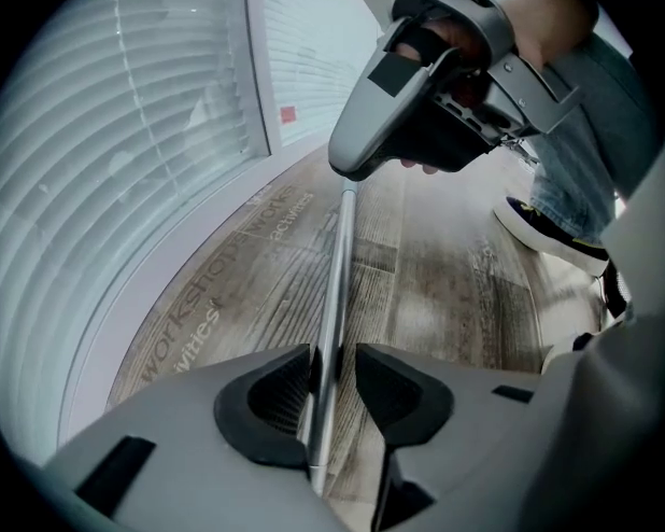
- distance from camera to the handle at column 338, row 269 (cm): 14.1
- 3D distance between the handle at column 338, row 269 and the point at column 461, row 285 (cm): 12.6
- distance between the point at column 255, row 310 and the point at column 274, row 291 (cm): 2.3
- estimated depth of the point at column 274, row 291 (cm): 13.6
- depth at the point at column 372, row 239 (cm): 17.3
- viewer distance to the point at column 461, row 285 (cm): 13.9
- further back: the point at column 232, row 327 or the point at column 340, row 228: point at column 340, row 228
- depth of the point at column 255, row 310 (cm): 12.5
